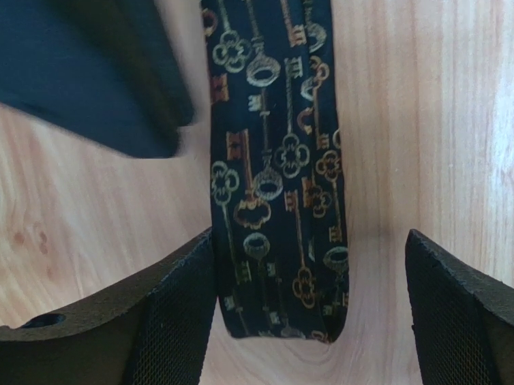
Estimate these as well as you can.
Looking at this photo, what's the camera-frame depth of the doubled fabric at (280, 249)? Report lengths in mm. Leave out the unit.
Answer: 136
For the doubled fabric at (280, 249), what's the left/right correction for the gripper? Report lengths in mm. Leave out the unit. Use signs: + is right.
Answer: -10
